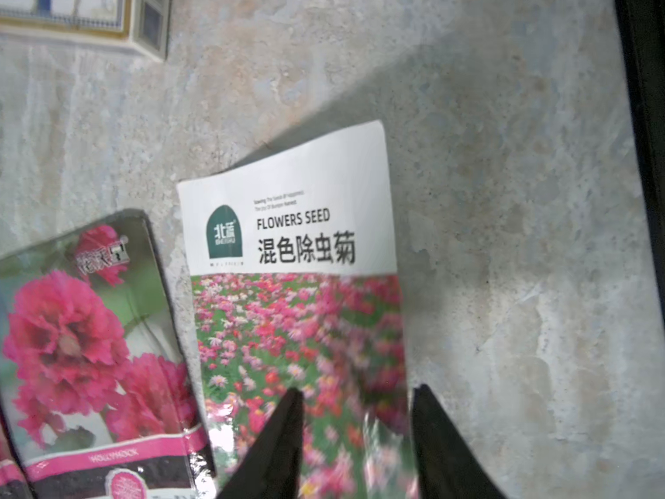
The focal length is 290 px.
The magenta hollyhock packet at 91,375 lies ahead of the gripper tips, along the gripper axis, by 1.7 inches.
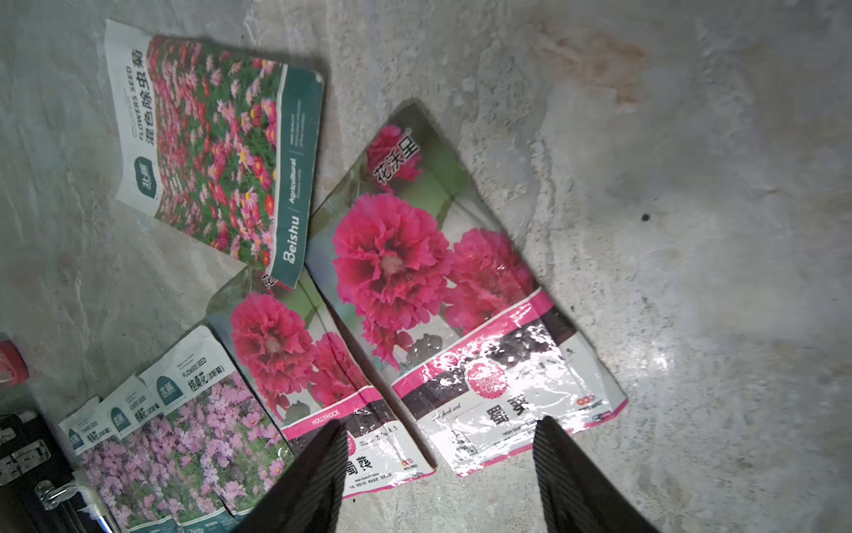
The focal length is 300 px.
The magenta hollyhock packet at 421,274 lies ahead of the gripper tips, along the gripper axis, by 3.2 inches.
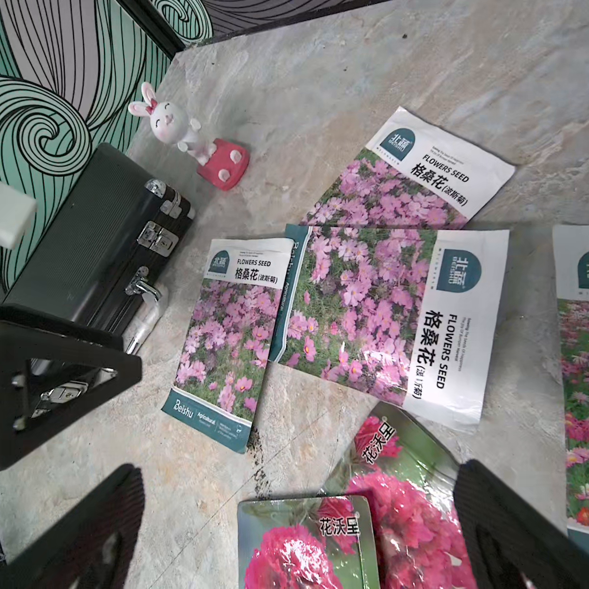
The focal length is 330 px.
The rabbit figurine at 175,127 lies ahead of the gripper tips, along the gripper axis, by 13.0 inches.
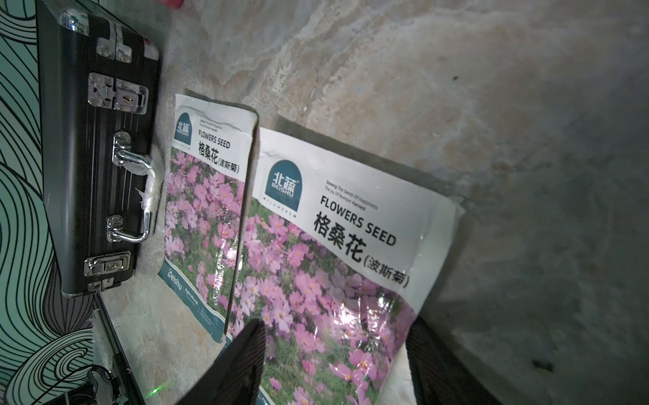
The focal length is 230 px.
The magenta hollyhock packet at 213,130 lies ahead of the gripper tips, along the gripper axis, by 4.2 inches.
